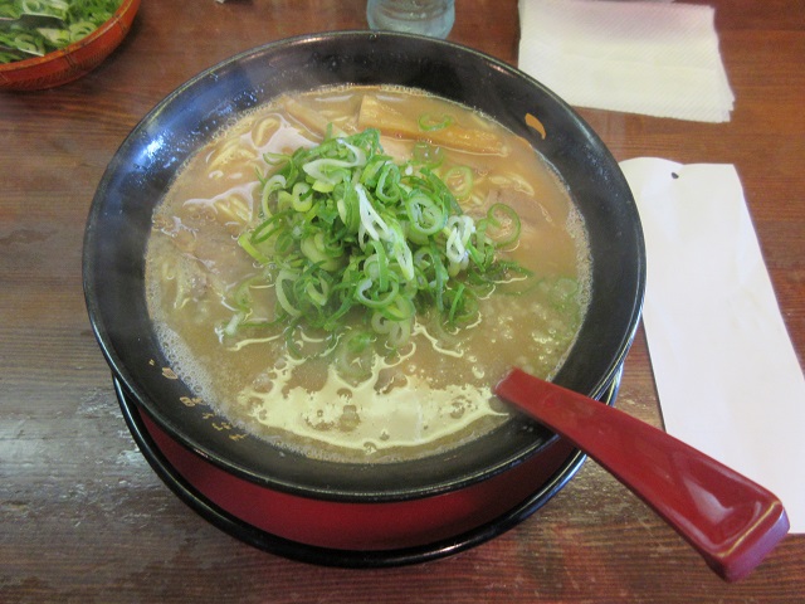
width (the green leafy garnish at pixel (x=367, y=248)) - 109 mm
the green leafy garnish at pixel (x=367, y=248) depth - 296 mm
